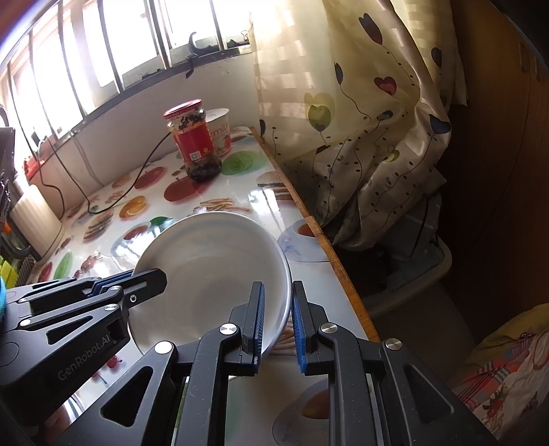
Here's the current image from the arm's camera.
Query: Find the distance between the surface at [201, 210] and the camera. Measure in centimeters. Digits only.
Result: 28.9
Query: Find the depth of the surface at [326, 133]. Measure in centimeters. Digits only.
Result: 34.8
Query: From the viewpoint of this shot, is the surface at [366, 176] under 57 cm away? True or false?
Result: true
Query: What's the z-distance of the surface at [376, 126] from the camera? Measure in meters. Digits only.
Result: 0.336
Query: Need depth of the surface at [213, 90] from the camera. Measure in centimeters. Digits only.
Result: 42.2
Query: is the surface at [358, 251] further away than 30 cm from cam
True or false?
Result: true
